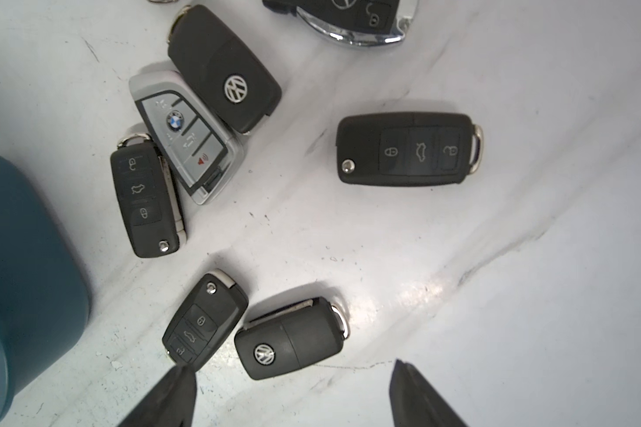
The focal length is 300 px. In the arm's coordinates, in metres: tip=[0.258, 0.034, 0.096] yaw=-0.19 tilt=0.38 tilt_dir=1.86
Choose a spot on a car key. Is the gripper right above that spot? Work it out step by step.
Car key: at (407, 149)
Spot straight below the gripper: (322, 283)
Gap right in the image: about 0.041 m
Gap up in the image: about 0.073 m
Image right, in the arm's axes = (cos(yaw), sin(yaw)) = (cos(-0.19), sin(-0.19)) = (0.982, -0.189)
Image up, in the arm's axes = (-sin(yaw), cos(yaw)) = (0.189, 0.982)
Move = gap right * image right + gap up * image up = 0.041 * (0.982, -0.189) + 0.073 * (0.189, 0.982) = (0.054, 0.064) m
Goal = tip + move = (0.258, 0.034) + (0.054, 0.064) = (0.312, 0.098) m
Distance to move = sqrt(0.054^2 + 0.064^2) = 0.084 m
Lined up (within 0.02 m)? 0.084 >= 0.02, so no
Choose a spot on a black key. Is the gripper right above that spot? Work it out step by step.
Black key: at (212, 309)
Spot straight below the gripper: (322, 283)
Gap right in the image: about -0.064 m
Gap up in the image: about -0.013 m
Image right, in the arm's axes = (cos(yaw), sin(yaw)) = (cos(-0.19), sin(-0.19)) = (0.982, -0.189)
Image up, in the arm's axes = (-sin(yaw), cos(yaw)) = (0.189, 0.982)
Move = gap right * image right + gap up * image up = -0.064 * (0.982, -0.189) + (-0.013) * (0.189, 0.982) = (-0.065, -0.001) m
Goal = tip + move = (0.258, 0.034) + (-0.065, -0.001) = (0.193, 0.033) m
Distance to move = sqrt((-0.065)^2 + (-0.001)^2) = 0.065 m
Lined up (within 0.02 m)? 0.065 >= 0.02, so no
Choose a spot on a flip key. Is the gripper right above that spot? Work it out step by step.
Flip key: at (223, 72)
Spot straight below the gripper: (322, 283)
Gap right in the image: about -0.051 m
Gap up in the image: about 0.109 m
Image right, in the arm's axes = (cos(yaw), sin(yaw)) = (cos(-0.19), sin(-0.19)) = (0.982, -0.189)
Image up, in the arm's axes = (-sin(yaw), cos(yaw)) = (0.189, 0.982)
Move = gap right * image right + gap up * image up = -0.051 * (0.982, -0.189) + 0.109 * (0.189, 0.982) = (-0.029, 0.117) m
Goal = tip + move = (0.258, 0.034) + (-0.029, 0.117) = (0.229, 0.151) m
Distance to move = sqrt((-0.029)^2 + 0.117^2) = 0.121 m
Lined up (within 0.02 m)? 0.121 >= 0.02, so no
